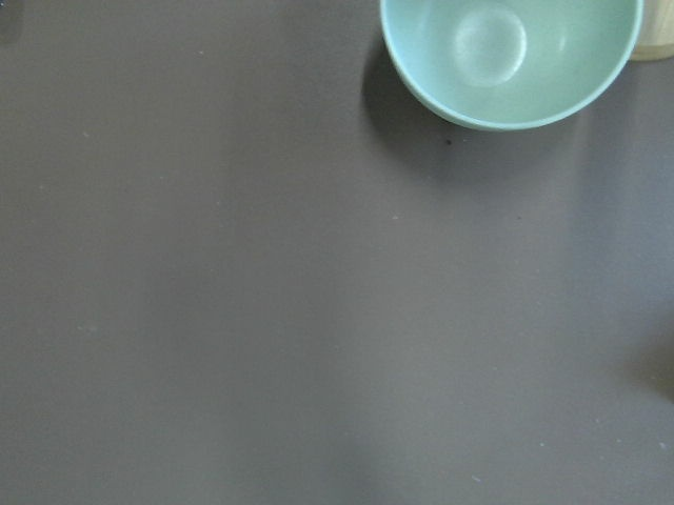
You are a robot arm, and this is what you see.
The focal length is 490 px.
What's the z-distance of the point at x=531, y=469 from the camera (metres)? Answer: I'd say 0.307 m.
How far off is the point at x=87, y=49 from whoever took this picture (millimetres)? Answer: Its depth is about 316 mm.
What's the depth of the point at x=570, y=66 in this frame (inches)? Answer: I'd estimate 10.9 in.
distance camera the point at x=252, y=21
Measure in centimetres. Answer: It's about 31.2 cm away.
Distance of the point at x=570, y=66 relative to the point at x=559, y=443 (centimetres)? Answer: 22.8 cm
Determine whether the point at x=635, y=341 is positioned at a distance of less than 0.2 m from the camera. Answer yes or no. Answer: no
